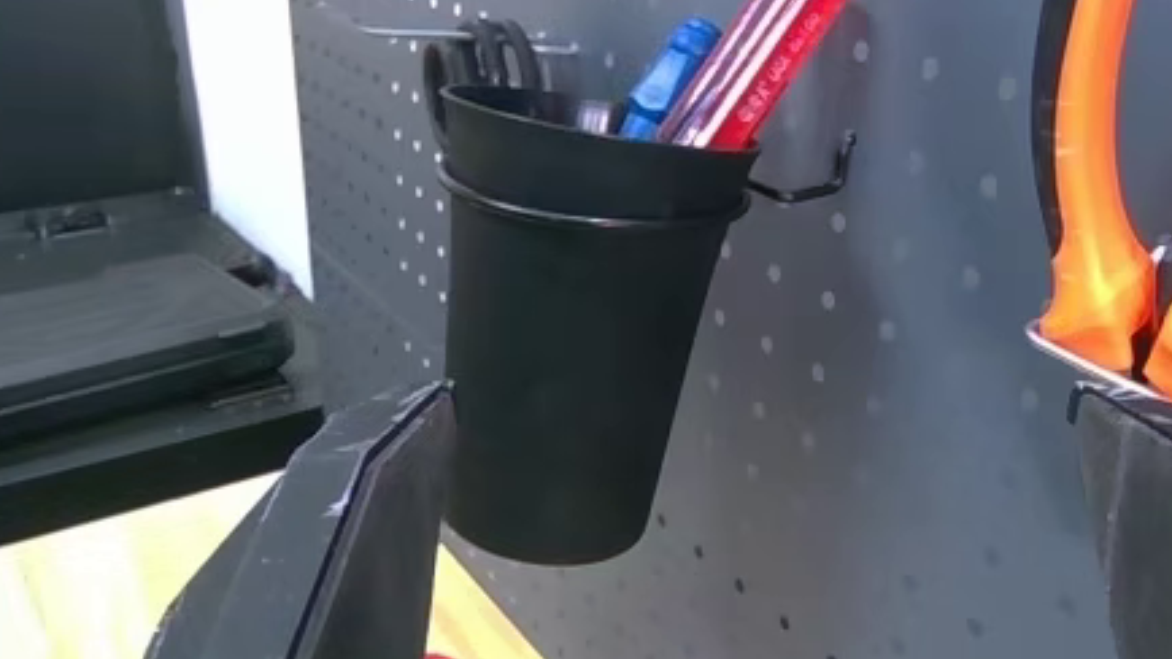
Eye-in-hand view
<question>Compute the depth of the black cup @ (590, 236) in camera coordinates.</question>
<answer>0.257 meters.</answer>
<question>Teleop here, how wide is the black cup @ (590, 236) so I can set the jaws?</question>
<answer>0.066 meters.</answer>
